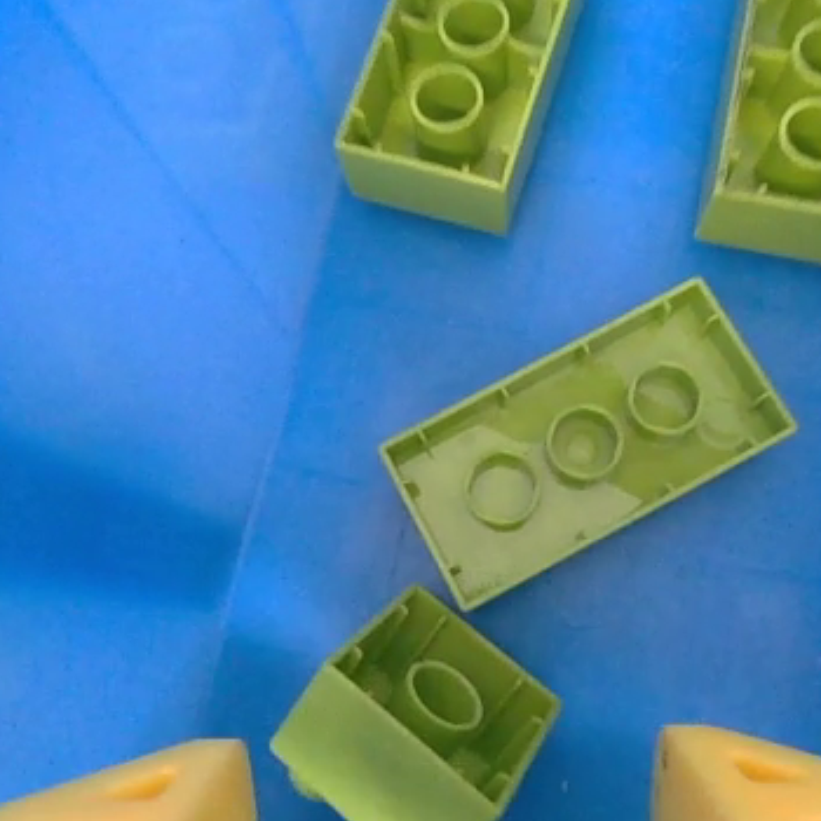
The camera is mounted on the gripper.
The camera's distance to the small green lego comes out to 5.2 inches.
To grasp the small green lego, the gripper must open about 1.2 inches.
